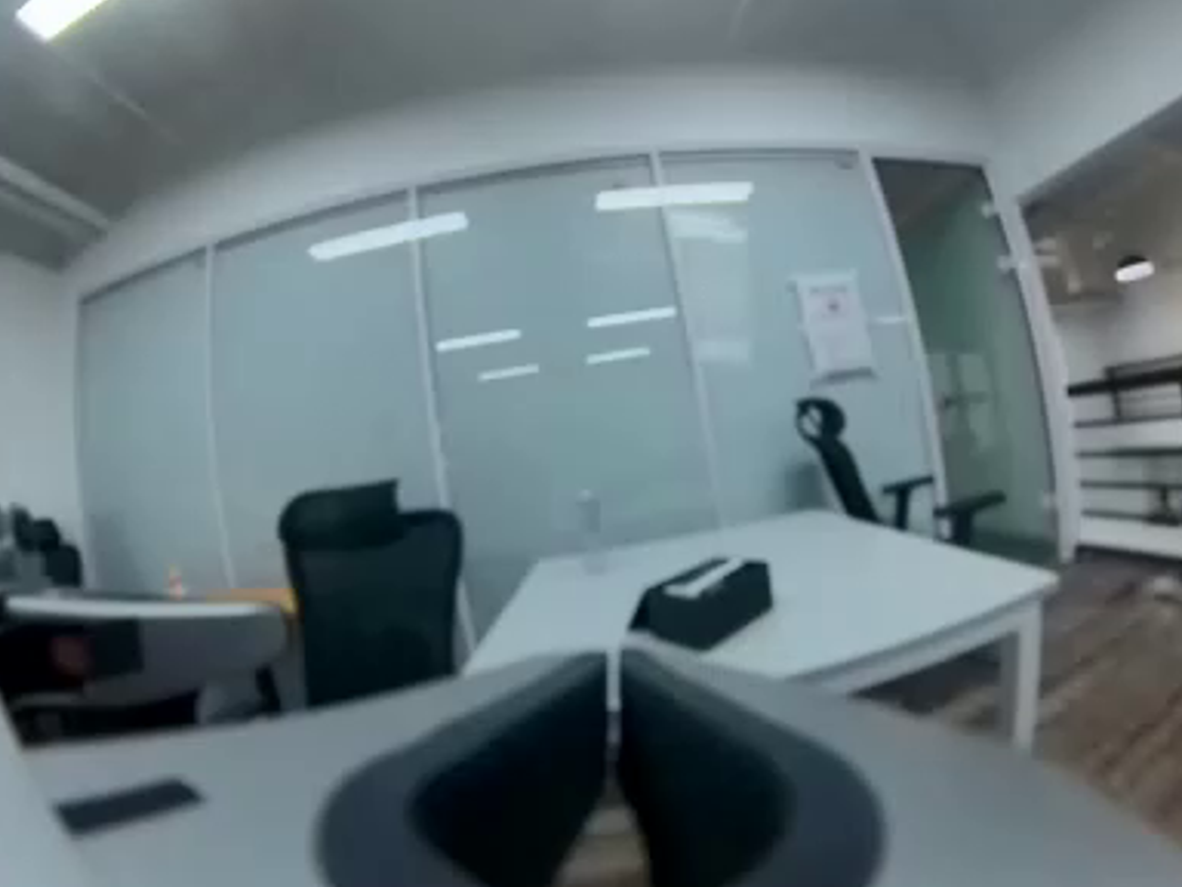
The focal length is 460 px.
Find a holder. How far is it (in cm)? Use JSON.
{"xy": [703, 595], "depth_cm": 69.8}
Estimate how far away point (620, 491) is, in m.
1.807
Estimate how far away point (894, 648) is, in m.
0.560
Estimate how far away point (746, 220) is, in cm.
193.2
